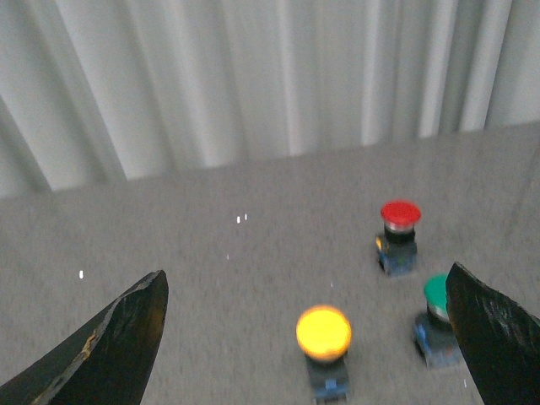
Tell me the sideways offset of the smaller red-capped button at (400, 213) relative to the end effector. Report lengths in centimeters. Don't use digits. Right by twelve centimetres.
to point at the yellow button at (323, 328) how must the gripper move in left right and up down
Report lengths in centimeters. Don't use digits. Right by three centimetres, down by twelve centimetres.
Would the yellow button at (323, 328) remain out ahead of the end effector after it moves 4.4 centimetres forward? Yes.
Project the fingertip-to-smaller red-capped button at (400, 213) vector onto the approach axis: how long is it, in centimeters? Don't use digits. Twenty centimetres.
